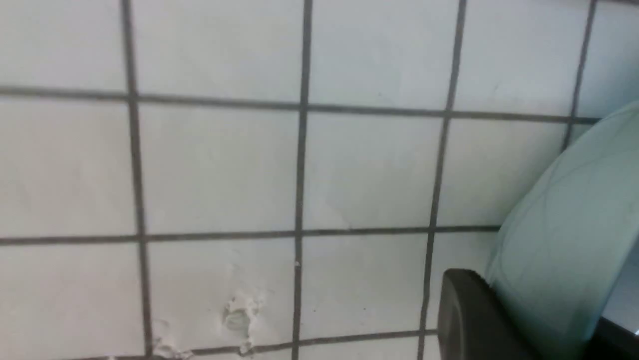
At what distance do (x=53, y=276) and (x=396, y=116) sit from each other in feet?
0.359

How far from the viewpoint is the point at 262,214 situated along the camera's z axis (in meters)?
0.137

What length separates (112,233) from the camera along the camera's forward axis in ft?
0.421

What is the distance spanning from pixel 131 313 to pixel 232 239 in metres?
0.037

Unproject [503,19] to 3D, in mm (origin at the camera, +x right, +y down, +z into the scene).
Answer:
(55, -50, 137)

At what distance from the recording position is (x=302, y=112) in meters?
0.131

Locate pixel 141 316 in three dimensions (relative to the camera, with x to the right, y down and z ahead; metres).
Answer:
(-0.055, 0.040, 0.137)

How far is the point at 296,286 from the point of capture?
14.7 centimetres

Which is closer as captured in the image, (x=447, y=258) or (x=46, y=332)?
(x=46, y=332)

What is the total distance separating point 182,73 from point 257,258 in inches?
2.33

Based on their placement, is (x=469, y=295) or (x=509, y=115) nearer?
(x=469, y=295)

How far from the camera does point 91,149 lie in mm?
121

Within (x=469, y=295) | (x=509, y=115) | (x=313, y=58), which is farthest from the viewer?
(x=509, y=115)

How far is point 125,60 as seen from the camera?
0.116 m

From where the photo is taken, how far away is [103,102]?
11.8 cm

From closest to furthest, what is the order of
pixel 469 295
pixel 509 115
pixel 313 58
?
pixel 469 295, pixel 313 58, pixel 509 115

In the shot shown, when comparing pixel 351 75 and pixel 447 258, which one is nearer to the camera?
pixel 351 75

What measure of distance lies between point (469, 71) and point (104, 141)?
0.108 metres

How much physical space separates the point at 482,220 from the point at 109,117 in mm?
121

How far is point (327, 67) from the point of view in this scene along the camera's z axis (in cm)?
12.9

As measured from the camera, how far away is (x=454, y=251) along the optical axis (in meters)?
0.157

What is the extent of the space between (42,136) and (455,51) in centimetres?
11.7

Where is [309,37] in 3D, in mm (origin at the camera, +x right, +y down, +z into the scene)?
(-3, -41, 125)
